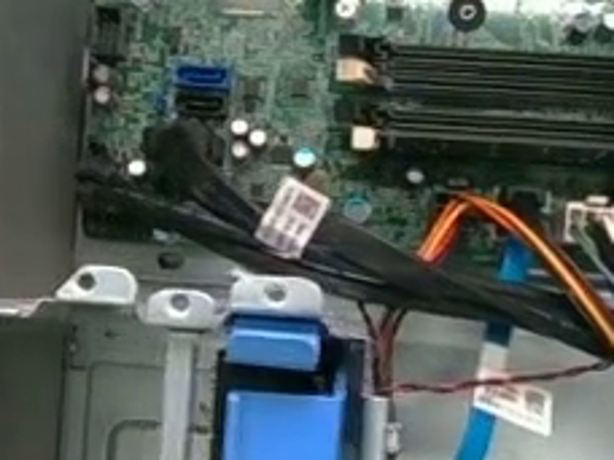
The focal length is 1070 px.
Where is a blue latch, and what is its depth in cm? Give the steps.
Pixel: (281, 450)
Opposite edges: (225, 425), (344, 431)
Span in pixels = sqrt((344 - 225)^2 + (431 - 425)^2) = 119 px
Physical span: about 2.2 cm
Depth = focal length * physical span / span in pixels = 1070 * 2.2 / 119 = 19.8 cm
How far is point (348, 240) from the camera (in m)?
0.272
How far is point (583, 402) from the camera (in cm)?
35.0
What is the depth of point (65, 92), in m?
0.326
